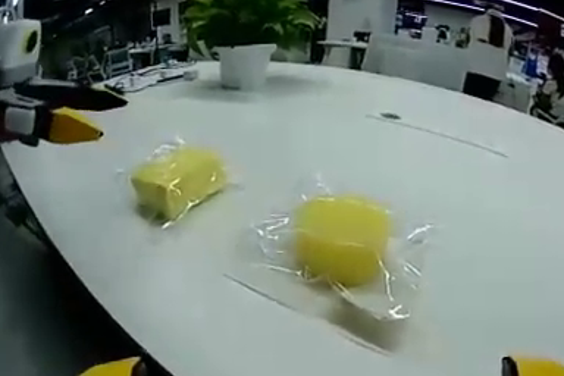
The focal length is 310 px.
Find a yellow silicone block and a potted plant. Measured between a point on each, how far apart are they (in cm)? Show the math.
Yellow silicone block: at (341, 231), depth ≈ 22.9 cm
Potted plant: at (243, 22), depth ≈ 64.1 cm
Difference across the image ≈ 56.8 cm
Depth difference = 64.1 - 22.9 = 41.2 cm
Distance = √(difference across the image² + depth difference²) = √(56.8² + 41.2²) = 70.2 cm
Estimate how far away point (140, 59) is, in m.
4.313
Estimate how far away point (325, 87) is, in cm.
79.7
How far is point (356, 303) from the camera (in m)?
0.226
